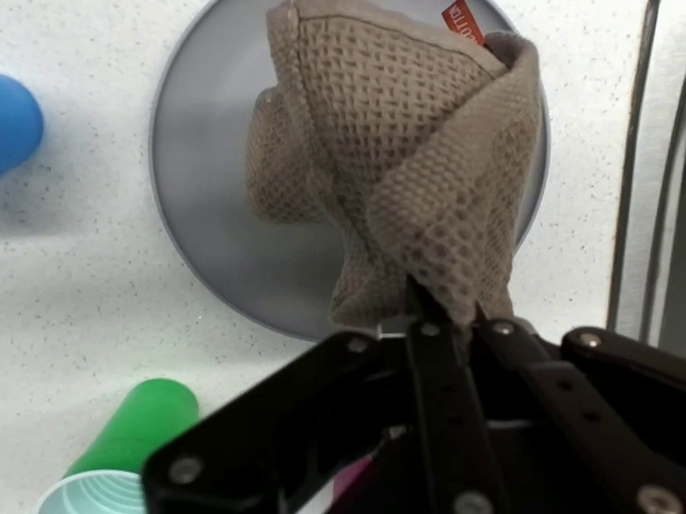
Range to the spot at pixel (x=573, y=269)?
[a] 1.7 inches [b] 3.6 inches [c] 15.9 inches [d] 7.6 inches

c

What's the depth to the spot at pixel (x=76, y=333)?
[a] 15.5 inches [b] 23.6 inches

a

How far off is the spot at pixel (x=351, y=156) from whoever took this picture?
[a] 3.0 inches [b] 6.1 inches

b

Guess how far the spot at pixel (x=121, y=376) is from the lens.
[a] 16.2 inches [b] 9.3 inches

a

